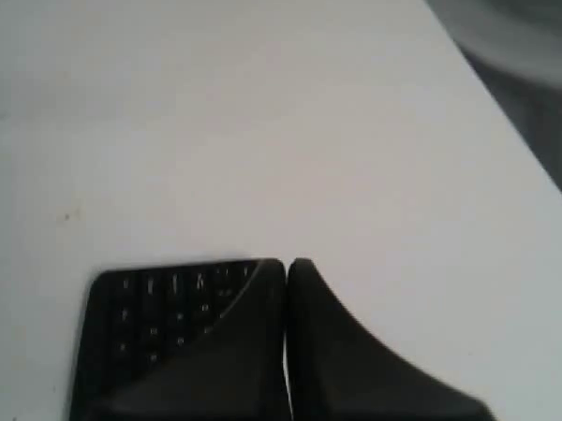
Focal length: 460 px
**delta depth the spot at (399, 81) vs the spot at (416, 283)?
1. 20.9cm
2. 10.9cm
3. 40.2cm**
1

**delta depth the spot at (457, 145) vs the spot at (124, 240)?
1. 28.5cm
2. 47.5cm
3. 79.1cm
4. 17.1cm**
4

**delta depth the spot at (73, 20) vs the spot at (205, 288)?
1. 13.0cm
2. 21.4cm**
2

